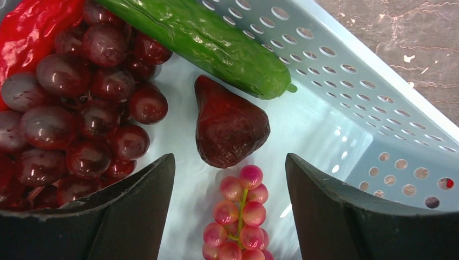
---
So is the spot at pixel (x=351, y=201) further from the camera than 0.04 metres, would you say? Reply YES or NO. YES
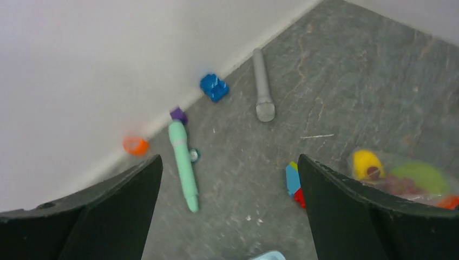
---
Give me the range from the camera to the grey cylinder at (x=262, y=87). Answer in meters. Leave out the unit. 0.580
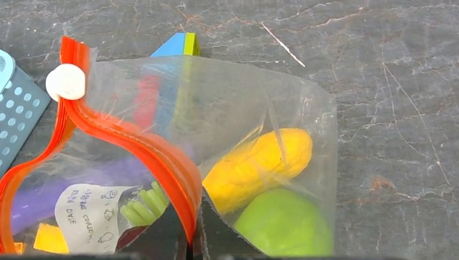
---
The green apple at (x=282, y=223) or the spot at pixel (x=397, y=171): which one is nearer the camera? green apple at (x=282, y=223)
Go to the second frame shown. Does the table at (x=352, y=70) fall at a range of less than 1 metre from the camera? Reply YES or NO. YES
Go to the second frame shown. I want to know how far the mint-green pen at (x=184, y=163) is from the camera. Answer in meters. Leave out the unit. 0.554
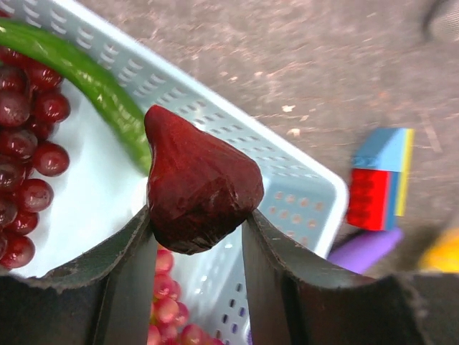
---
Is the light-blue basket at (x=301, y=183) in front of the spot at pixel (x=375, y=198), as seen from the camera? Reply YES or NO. YES
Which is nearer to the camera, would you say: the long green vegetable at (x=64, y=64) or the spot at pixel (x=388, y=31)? long green vegetable at (x=64, y=64)
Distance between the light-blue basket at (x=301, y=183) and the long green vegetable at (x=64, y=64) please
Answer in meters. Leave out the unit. 0.191
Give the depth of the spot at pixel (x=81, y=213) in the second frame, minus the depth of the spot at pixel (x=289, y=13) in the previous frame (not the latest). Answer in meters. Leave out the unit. -0.317
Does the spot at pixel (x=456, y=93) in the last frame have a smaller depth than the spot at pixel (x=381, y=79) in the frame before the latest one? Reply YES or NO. NO
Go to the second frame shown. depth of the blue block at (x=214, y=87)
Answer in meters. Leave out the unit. 0.635
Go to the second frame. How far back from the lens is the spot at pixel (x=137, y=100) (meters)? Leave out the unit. 0.593
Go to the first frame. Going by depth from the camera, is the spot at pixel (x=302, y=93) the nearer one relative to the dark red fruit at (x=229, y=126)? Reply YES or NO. NO
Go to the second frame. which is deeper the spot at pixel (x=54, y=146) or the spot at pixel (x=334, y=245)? spot at pixel (x=54, y=146)
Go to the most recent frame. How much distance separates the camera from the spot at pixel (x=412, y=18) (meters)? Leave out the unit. 0.386
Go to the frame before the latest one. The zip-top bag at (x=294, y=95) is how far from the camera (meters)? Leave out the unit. 0.352
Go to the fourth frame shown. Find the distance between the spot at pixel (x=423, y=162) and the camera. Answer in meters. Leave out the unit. 0.418
